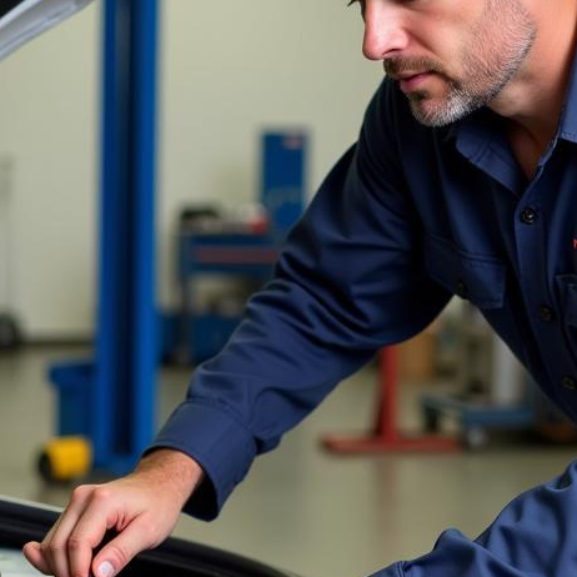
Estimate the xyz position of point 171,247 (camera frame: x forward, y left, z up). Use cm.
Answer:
(954, 80, 28)

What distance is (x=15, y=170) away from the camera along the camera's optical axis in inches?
371

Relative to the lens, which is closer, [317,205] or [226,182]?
[317,205]

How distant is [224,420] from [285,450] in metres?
4.57

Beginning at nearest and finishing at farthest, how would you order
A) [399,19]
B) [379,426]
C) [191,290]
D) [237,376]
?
1. [399,19]
2. [237,376]
3. [379,426]
4. [191,290]

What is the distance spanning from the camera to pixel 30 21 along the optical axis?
1626 millimetres

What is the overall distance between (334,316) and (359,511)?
10.9 feet

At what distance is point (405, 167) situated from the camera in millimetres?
1714

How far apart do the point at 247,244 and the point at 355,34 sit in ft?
6.51

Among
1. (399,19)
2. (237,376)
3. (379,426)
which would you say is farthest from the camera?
(379,426)

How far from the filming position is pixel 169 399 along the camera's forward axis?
300 inches

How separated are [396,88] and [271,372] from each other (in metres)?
0.37

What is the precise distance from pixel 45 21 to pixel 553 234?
25.2 inches

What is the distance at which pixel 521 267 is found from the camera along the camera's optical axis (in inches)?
62.5

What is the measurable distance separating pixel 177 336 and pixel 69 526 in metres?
7.69

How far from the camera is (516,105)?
5.04ft

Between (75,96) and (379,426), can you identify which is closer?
(379,426)

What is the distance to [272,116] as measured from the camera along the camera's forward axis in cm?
982

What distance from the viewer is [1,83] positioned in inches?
363

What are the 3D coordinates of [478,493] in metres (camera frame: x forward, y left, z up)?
(5.37, -0.72, -0.78)

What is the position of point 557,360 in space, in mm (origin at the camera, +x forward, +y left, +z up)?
(1642, -310, -83)

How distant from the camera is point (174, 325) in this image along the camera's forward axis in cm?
916
